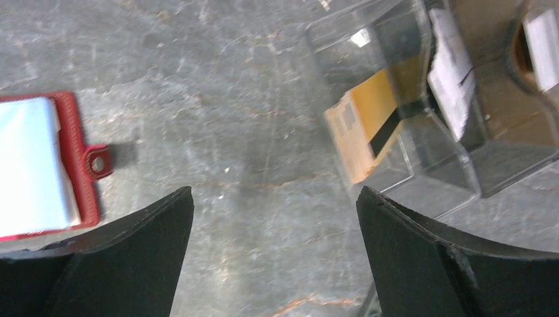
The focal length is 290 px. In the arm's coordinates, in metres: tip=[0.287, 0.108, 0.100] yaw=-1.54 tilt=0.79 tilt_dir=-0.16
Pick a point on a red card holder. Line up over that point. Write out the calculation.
Red card holder: at (86, 161)
Where the gripper would land: (256, 166)
Offset right in the picture ≈ -0.114 m
Offset up in the picture ≈ 0.012 m
Picture right, in the arm's axes = (cos(yaw), sin(yaw)) = (cos(-1.54), sin(-1.54)) = (0.031, -1.000)
Picture up, in the arm's axes = (-sin(yaw), cos(yaw)) = (1.000, 0.031)
Move = offset right · picture right + offset up · picture up = -0.114 · (0.031, -1.000) + 0.012 · (1.000, 0.031) = (0.008, 0.114) m
Target = tip + move = (0.287, 0.108) + (0.008, 0.114) = (0.295, 0.222) m
Distance to move = √(0.008² + 0.114²) = 0.114 m
Lined up to begin with (within 0.02 m)? 0.114 ≥ 0.02, so no
